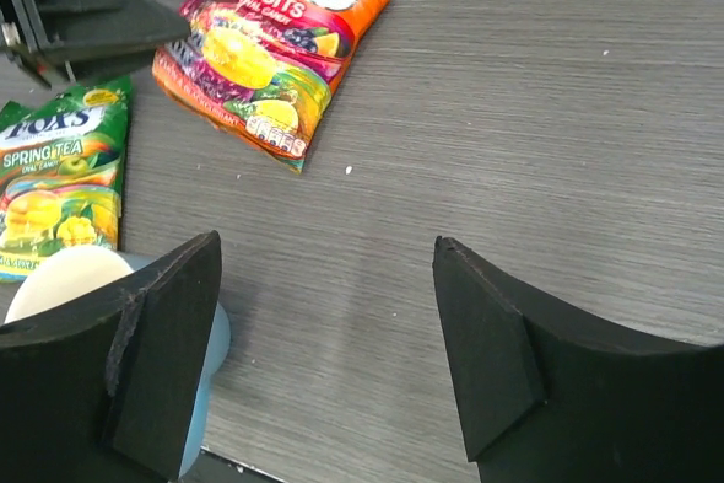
> To get the blue handle more centred, should the arm rotate the camera a bit right? Return JSON.
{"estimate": "no"}
> If this image were projected onto a see-through screen, is the blue handle on the left or right for viewers on the projector's side? Return JSON.
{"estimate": "left"}
